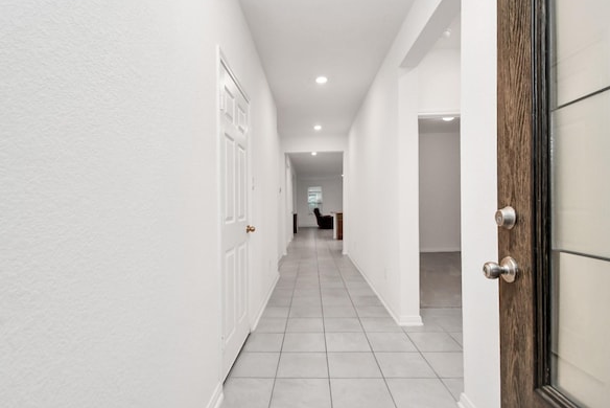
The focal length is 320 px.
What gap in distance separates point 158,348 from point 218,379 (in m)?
0.85

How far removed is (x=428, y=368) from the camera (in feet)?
7.16

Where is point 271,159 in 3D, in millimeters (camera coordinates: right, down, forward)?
(-447, -589, 4166)

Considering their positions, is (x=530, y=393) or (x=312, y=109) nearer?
(x=530, y=393)

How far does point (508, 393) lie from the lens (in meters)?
0.88

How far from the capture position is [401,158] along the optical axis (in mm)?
2970

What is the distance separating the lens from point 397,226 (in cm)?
304

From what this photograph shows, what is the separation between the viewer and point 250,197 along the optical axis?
2.80m

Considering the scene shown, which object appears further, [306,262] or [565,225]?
[306,262]

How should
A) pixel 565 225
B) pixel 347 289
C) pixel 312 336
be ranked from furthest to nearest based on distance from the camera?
1. pixel 347 289
2. pixel 312 336
3. pixel 565 225

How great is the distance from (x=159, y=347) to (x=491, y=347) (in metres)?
1.41

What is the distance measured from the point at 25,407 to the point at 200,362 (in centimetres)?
100

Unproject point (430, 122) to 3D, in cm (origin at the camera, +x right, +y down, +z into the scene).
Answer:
(246, -159, 622)

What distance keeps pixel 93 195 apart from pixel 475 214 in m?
1.60

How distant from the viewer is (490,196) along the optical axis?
146 centimetres

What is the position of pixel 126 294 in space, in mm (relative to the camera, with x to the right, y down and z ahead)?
(-508, 257, 907)

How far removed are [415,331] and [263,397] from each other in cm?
154

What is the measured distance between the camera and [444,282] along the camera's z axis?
14.6 feet

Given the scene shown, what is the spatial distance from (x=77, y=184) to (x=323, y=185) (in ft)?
49.8

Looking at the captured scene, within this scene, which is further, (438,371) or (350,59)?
(350,59)

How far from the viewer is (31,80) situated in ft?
1.92

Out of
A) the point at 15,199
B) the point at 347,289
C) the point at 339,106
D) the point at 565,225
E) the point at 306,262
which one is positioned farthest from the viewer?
the point at 306,262

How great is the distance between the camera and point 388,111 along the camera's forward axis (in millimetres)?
3370
